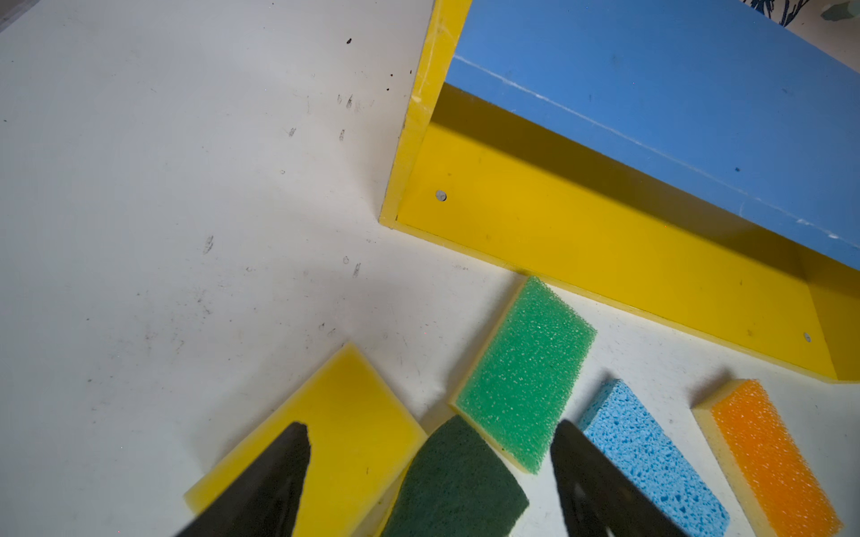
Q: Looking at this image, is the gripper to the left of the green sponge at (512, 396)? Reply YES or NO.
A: YES
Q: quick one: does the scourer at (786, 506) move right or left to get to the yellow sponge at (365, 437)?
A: left
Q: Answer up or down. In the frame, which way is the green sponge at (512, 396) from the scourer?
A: up
